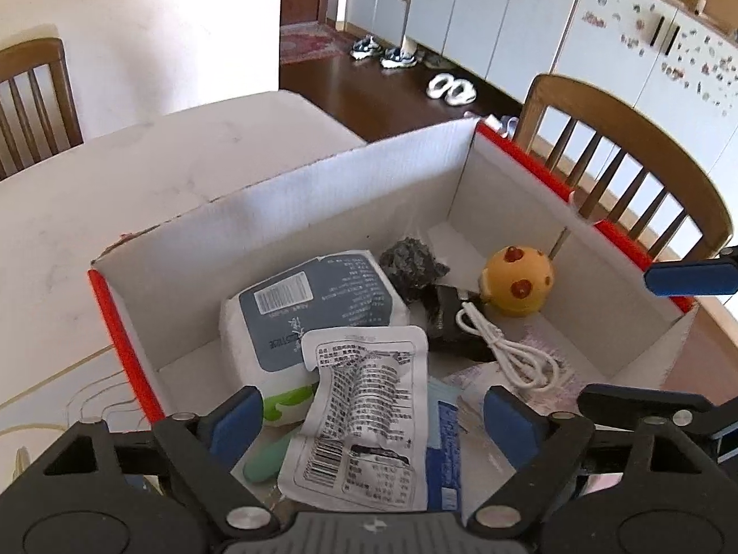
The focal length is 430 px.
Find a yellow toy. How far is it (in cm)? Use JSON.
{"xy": [518, 278], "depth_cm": 24.2}
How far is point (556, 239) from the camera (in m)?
0.277
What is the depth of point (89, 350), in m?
0.252
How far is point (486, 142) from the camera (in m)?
0.289
